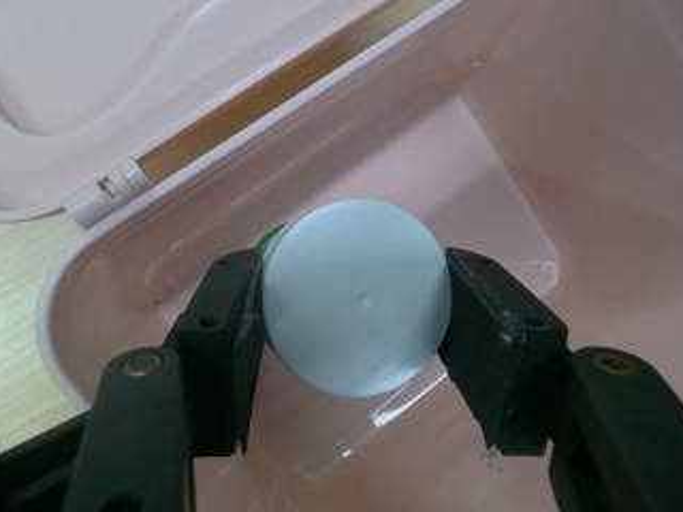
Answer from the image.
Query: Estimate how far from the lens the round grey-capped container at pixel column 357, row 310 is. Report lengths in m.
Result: Roughly 0.093 meters from the viewpoint.
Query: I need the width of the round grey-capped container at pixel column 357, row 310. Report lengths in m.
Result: The round grey-capped container at pixel column 357, row 310: about 0.038 meters.
